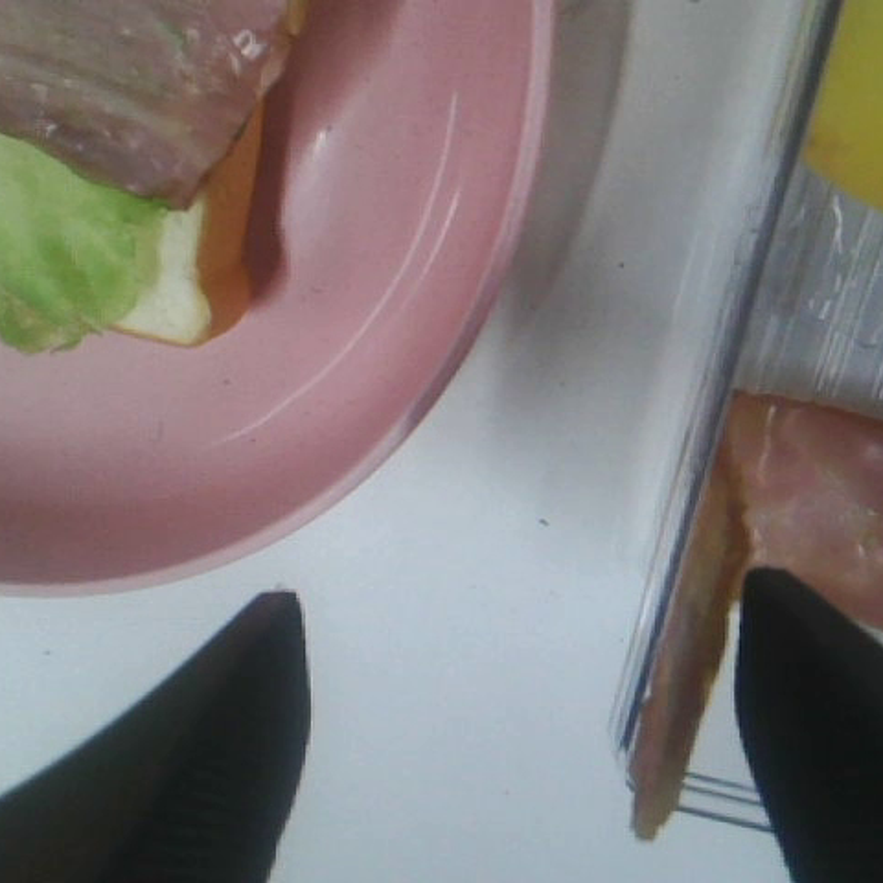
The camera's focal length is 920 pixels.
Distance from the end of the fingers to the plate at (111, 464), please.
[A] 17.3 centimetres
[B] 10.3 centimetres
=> [B] 10.3 centimetres
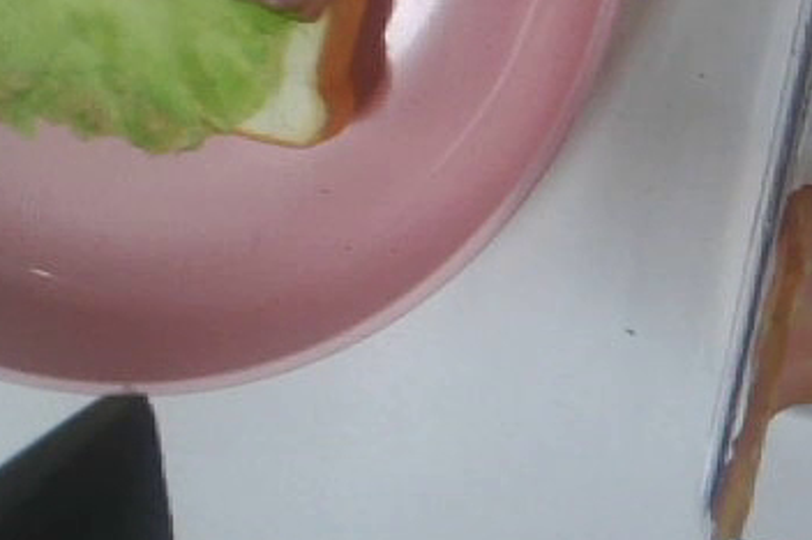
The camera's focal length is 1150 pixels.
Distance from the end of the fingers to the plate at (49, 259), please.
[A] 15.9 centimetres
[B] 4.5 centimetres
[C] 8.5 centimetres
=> [A] 15.9 centimetres
